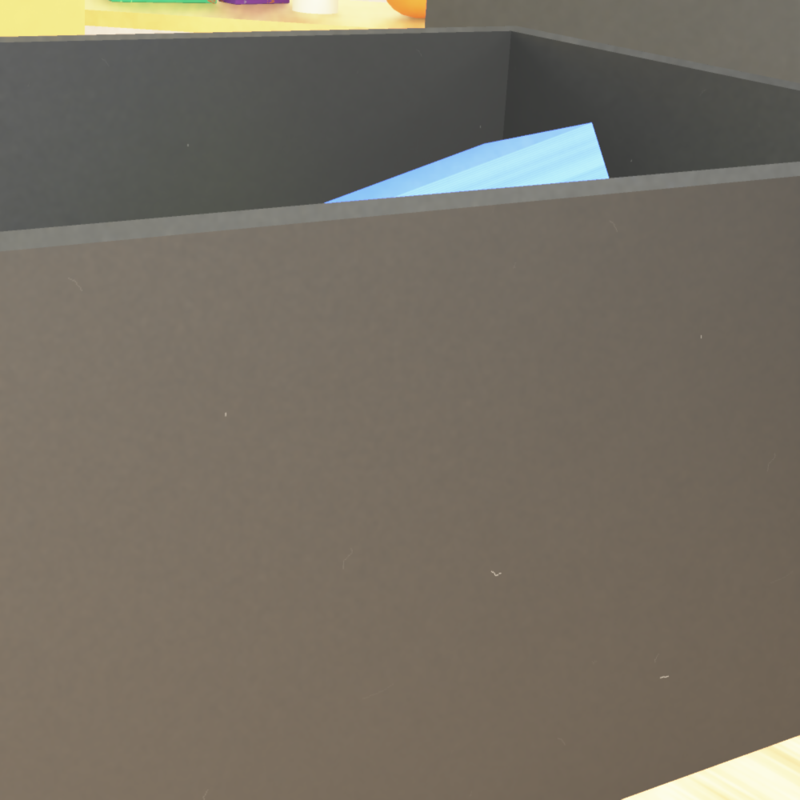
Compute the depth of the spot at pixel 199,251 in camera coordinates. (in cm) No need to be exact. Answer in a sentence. The spot at pixel 199,251 appears at a camera distance of 24 cm.
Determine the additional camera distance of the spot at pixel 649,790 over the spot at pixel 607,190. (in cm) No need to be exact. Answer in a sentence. How much farther the spot at pixel 649,790 is than the spot at pixel 607,190 from the camera: 5 cm.
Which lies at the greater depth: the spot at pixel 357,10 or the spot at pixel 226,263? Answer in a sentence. Of the spot at pixel 357,10 and the spot at pixel 226,263, the more distant from the viewpoint is the spot at pixel 357,10.
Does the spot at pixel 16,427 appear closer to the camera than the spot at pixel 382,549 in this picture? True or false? true
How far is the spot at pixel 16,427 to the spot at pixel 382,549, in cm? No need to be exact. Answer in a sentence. The 3D distance between the spot at pixel 16,427 and the spot at pixel 382,549 comes to 7 cm.
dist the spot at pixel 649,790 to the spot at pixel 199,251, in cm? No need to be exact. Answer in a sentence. Measured point to point, the spot at pixel 649,790 and the spot at pixel 199,251 are 16 cm apart.
